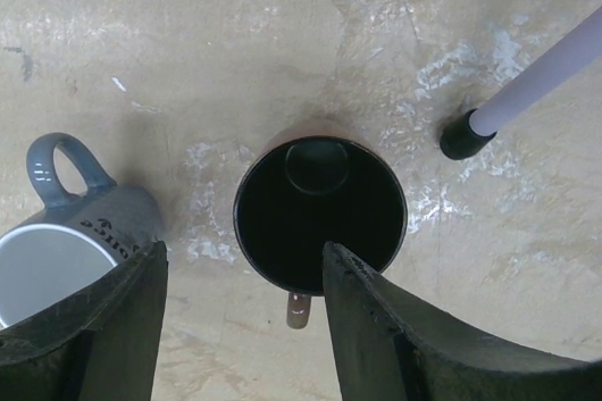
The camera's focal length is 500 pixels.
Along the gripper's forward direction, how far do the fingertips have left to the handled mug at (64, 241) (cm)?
5 centimeters

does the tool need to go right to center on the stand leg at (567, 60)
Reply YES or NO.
YES

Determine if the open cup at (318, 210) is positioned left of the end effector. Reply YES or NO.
NO

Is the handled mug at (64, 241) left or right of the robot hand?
left

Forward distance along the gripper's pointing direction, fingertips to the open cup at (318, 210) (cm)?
9 centimeters

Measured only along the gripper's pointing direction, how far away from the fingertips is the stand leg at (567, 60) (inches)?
3 inches

